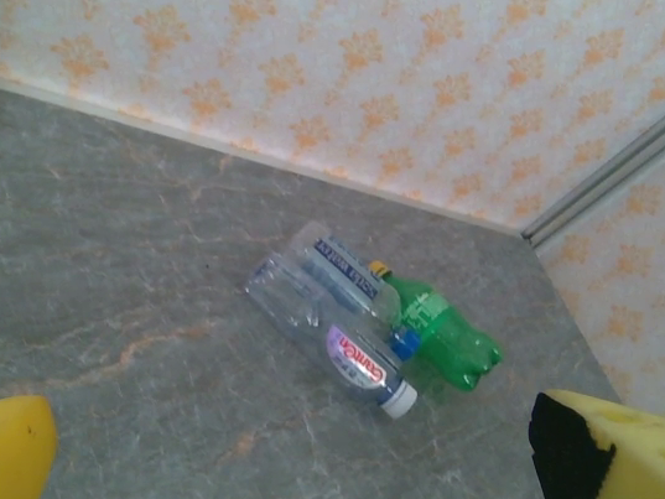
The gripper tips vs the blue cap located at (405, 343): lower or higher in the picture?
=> Lower
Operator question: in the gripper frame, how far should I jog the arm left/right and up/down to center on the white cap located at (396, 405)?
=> 9.4 centimetres to the right / 24.0 centimetres down
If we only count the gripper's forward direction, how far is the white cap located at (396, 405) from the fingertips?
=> Around 24.7 centimetres
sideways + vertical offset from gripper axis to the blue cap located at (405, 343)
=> 11.2 centimetres to the right / 22.0 centimetres down
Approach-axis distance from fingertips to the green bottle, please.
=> Around 30.5 centimetres
